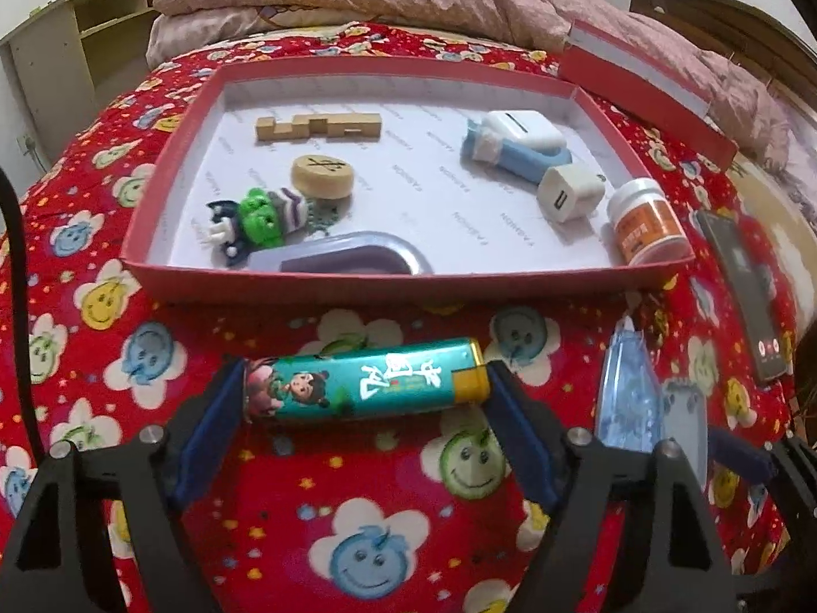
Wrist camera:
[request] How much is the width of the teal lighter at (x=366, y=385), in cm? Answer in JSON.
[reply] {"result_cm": 2.2}
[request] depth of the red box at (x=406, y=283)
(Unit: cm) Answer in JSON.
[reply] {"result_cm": 12.1}
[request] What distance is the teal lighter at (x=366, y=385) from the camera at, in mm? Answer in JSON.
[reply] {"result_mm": 106}
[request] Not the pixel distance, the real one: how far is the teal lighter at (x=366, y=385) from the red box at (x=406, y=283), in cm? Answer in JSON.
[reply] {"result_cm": 3.8}
